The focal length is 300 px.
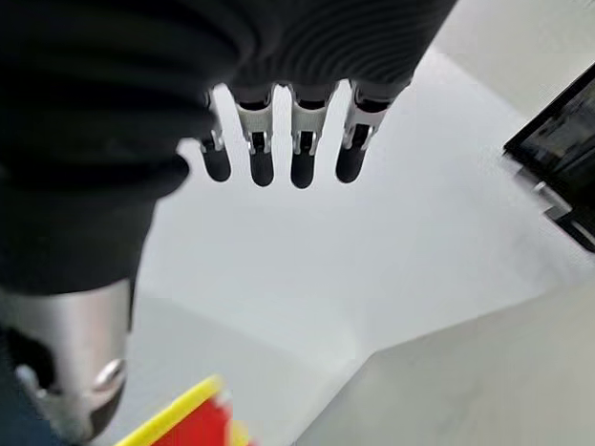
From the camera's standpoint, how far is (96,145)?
4.9 cm

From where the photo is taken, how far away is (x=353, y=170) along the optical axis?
0.182 metres

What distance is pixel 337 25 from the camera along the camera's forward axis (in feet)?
0.225

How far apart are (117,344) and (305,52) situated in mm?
83

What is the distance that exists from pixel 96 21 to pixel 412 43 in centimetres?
6.8

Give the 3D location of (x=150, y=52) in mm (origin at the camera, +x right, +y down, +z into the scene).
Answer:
(-23, -27, 47)

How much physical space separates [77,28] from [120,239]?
0.115 ft

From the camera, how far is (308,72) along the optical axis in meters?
0.082

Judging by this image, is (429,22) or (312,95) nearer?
(429,22)

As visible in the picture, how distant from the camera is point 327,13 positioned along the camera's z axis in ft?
0.216

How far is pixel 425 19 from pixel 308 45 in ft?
0.086

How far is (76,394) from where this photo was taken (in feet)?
0.217

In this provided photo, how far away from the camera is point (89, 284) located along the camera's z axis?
58 mm

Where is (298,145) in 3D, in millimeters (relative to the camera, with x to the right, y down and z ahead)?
(0, -44, 175)

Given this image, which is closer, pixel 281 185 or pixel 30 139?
pixel 30 139

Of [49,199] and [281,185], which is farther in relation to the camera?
[281,185]

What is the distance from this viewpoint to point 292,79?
8.5 centimetres

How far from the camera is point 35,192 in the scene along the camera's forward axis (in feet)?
0.152

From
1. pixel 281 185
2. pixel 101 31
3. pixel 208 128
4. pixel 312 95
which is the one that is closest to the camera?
pixel 101 31

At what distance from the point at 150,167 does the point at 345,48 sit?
54 mm

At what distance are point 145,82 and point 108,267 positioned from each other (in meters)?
0.036

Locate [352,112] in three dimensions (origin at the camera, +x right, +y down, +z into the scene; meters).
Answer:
(0.024, -0.048, 0.136)

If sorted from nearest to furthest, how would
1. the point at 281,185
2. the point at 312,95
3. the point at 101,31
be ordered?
the point at 101,31
the point at 312,95
the point at 281,185
